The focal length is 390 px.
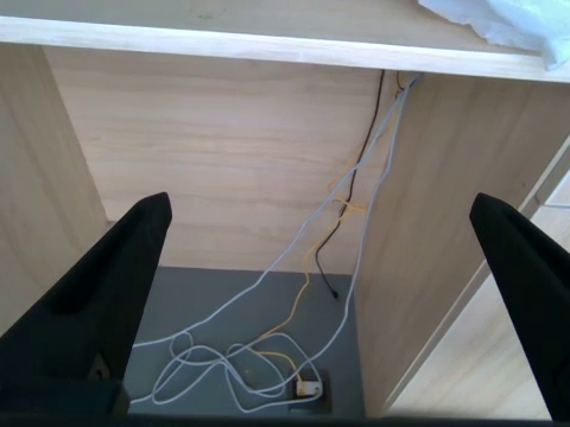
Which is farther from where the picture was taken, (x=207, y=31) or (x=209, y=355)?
(x=209, y=355)

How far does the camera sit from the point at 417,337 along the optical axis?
28.13 inches

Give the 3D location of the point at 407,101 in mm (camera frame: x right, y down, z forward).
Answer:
(253, -226, 829)

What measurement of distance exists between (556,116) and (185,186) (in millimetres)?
837

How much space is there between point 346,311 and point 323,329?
3.53 inches

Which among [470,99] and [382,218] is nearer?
[470,99]

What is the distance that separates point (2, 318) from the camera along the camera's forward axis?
73.6 centimetres

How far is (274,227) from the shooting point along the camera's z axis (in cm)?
114.9

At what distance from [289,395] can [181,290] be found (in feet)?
1.457

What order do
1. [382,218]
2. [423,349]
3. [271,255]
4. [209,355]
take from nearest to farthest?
[423,349] < [382,218] < [209,355] < [271,255]

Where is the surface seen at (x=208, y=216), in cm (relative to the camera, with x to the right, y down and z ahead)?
(-20.6, 1.3, 112.7)

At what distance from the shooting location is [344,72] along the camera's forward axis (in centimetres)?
83.0

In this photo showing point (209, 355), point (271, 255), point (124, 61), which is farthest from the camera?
point (271, 255)

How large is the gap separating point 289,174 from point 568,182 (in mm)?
689

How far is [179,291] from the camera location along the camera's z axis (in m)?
1.232

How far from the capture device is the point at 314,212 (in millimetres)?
1105

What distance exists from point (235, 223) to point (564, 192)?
859 mm

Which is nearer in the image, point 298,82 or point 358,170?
point 298,82

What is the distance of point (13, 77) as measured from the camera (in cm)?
74.1

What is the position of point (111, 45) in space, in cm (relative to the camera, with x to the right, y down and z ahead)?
(-12.4, -12.0, 30.0)

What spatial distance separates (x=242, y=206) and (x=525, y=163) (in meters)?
0.761

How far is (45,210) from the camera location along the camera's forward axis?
840mm

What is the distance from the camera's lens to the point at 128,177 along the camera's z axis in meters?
1.032
